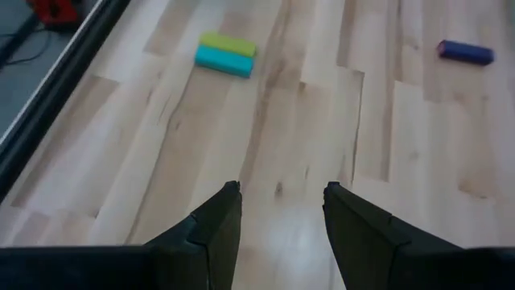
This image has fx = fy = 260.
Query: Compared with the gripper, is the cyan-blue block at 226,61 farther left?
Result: yes
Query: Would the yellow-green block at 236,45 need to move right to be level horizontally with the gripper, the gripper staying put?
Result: yes
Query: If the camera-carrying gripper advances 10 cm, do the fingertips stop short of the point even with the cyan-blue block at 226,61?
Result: yes
